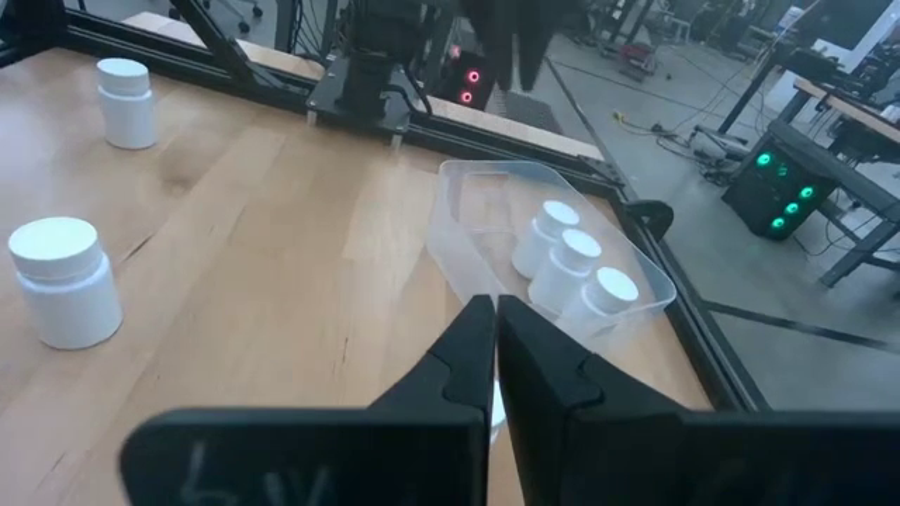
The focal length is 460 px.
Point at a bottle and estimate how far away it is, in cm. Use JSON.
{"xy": [557, 218], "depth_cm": 41.1}
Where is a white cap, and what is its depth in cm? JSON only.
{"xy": [54, 245], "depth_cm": 23.1}
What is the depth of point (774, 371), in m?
1.871
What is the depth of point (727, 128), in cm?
384.7
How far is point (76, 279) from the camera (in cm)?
23.8
